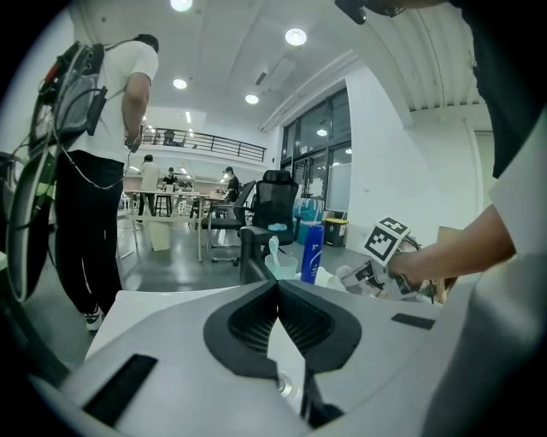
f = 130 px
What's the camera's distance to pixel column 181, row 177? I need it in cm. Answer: 456.9
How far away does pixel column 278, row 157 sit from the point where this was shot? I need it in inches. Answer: 191.1
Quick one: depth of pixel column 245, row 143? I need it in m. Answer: 4.972
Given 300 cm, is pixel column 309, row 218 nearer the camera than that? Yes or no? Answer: Yes
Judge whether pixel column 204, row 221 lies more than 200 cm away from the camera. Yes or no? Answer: No
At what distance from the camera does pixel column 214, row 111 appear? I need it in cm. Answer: 400.3
